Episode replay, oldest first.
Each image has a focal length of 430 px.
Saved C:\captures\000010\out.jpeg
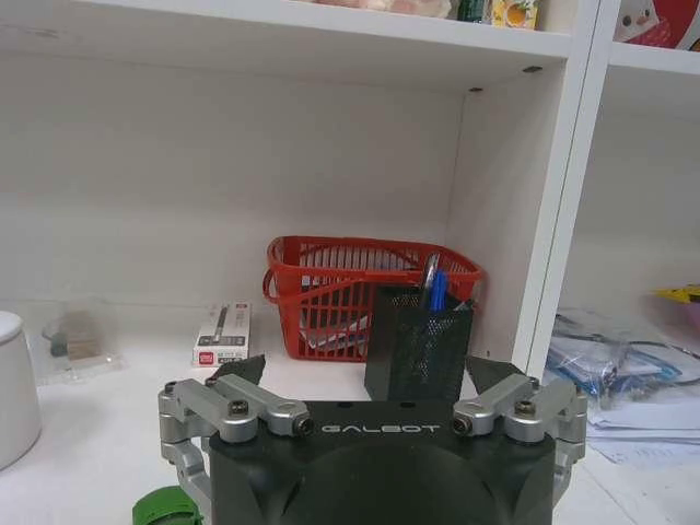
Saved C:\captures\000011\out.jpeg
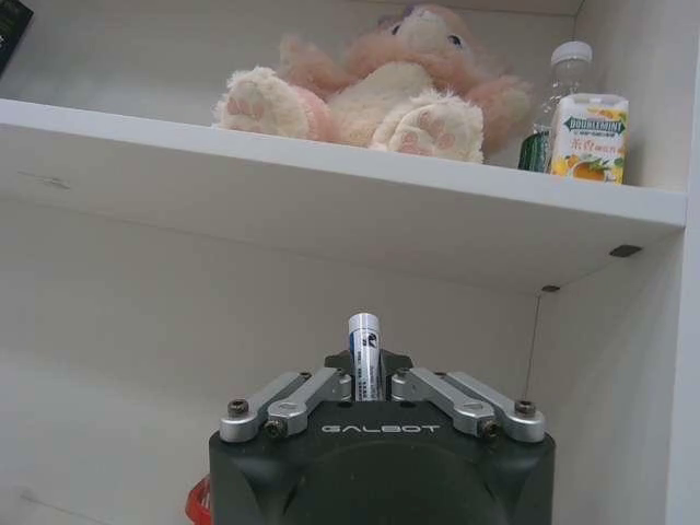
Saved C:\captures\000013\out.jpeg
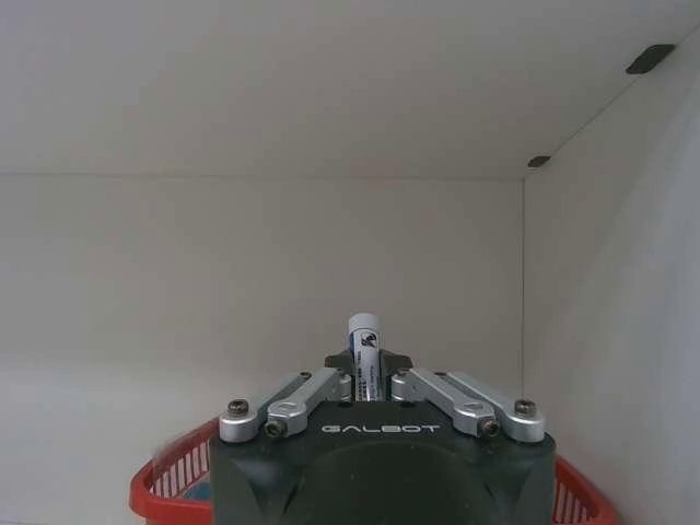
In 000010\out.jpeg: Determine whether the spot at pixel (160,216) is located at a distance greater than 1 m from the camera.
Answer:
no
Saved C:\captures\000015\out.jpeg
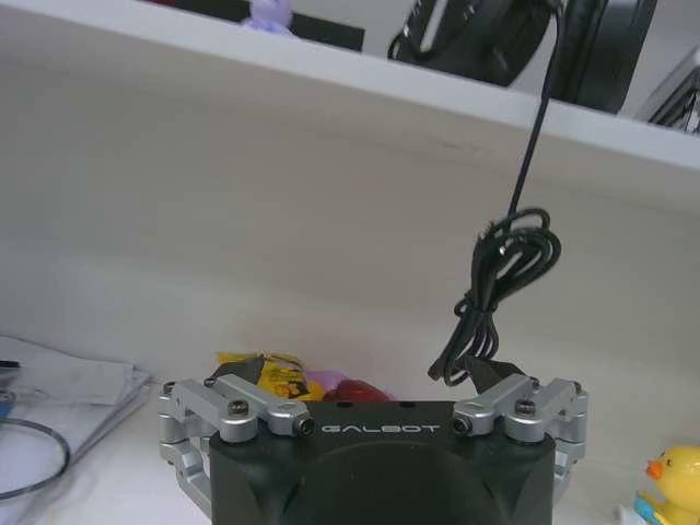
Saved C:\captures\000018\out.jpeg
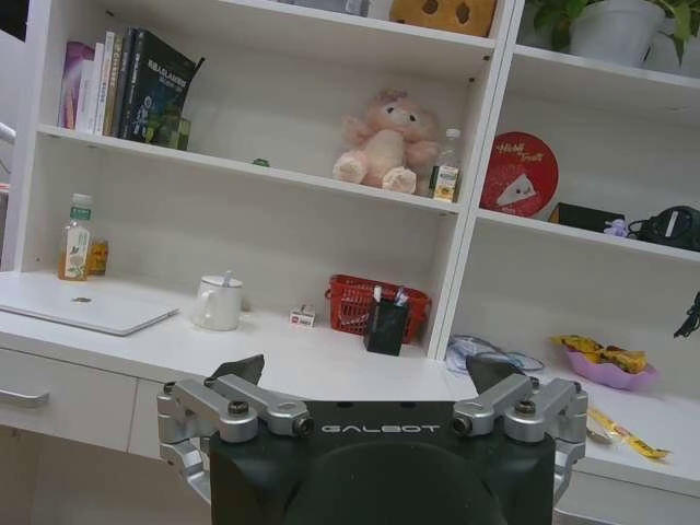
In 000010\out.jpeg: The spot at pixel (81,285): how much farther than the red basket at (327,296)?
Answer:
0.143 m
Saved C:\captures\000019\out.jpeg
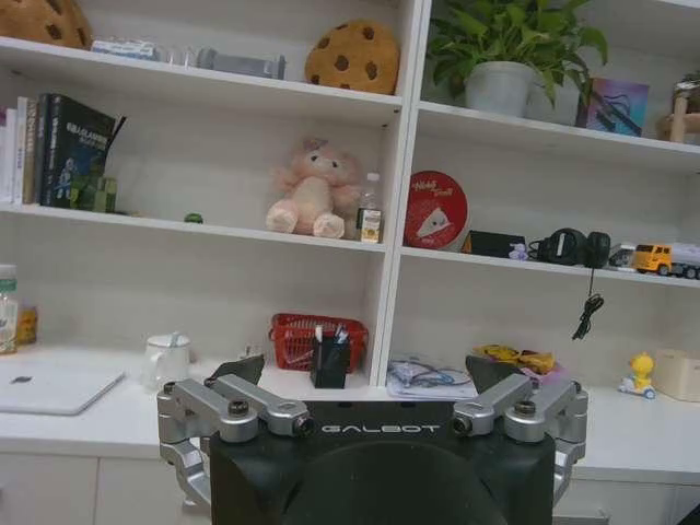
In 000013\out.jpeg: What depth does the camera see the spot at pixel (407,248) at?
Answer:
0.370 m
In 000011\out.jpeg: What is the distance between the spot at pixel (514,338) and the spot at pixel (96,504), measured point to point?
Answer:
0.483 m
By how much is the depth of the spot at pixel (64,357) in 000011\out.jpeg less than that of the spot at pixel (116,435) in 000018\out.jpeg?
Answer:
0.159 m
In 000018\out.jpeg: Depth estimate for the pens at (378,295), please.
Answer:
0.966 m
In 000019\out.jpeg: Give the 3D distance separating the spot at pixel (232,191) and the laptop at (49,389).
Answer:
0.647 m
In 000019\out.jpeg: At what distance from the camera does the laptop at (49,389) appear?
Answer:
0.803 m
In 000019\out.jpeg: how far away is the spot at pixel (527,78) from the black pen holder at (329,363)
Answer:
0.847 m
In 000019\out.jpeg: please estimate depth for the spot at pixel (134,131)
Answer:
1.167 m
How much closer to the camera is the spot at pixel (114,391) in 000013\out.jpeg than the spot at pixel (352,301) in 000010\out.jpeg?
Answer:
0.092 m
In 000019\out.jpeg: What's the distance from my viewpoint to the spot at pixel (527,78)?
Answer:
1.054 m
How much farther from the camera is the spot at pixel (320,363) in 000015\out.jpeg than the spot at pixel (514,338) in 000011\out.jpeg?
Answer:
0.093 m
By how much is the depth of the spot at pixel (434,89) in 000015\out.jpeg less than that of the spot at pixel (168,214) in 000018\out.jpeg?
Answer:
0.963 m
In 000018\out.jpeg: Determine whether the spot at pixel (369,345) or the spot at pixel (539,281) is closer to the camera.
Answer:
the spot at pixel (369,345)
